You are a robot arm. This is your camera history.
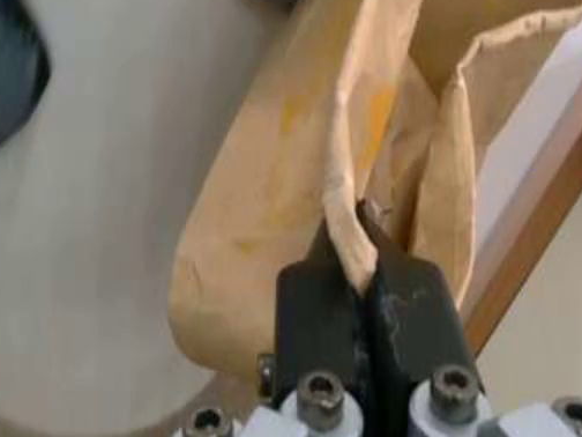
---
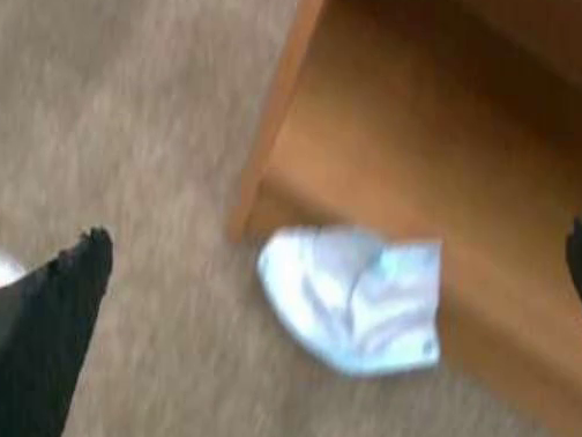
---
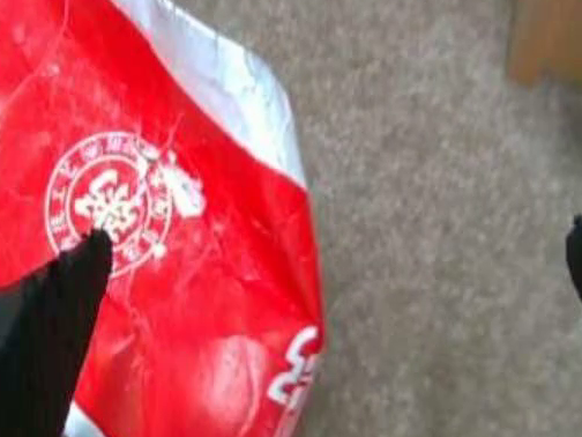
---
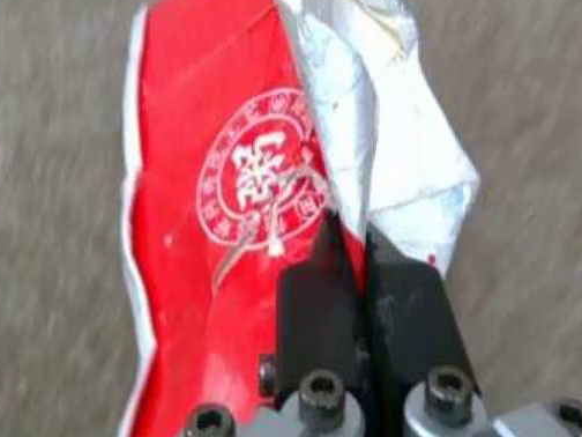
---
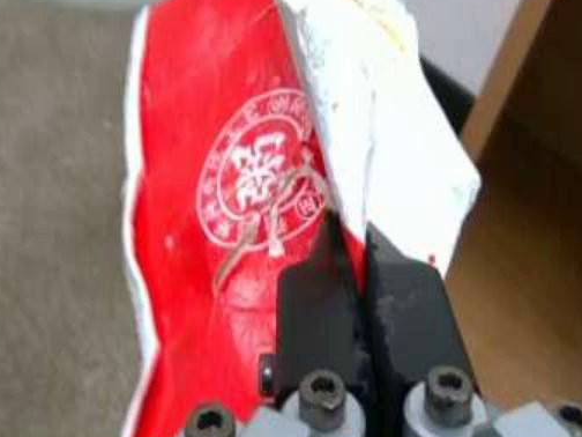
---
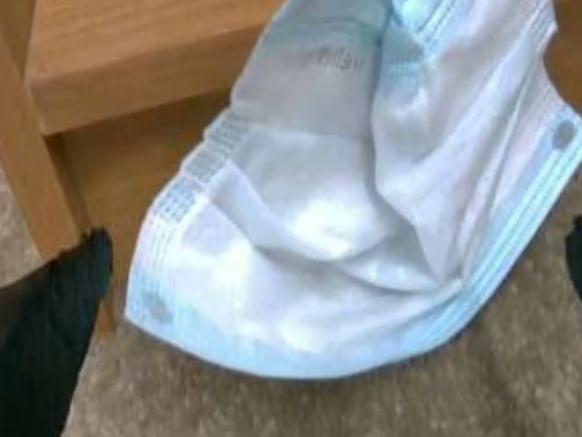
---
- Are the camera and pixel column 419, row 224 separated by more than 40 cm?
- no
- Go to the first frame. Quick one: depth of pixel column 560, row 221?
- 25.8 cm
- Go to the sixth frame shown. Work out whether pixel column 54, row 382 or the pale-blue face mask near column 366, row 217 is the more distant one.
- the pale-blue face mask near column 366, row 217
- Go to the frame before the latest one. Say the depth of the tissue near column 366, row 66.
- 13.0 cm
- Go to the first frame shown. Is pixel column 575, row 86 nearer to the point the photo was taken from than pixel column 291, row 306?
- no
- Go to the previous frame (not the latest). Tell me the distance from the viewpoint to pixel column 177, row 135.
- 18.6 cm
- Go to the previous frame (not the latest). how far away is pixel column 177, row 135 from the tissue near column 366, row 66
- 7.9 cm
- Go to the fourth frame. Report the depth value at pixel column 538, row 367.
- 18.1 cm
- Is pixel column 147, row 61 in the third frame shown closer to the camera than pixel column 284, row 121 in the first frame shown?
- no
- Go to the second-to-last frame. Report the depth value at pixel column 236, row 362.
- 14.2 cm
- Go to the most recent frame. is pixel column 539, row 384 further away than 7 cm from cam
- yes
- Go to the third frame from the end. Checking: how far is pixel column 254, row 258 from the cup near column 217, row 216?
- 1.9 cm
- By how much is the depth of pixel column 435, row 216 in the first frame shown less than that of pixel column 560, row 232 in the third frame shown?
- 9.4 cm
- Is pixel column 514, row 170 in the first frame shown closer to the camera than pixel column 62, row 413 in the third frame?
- no
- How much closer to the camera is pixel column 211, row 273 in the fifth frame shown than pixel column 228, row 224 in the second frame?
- 27.7 cm
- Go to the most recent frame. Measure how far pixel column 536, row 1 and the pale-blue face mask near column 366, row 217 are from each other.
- 6.5 cm
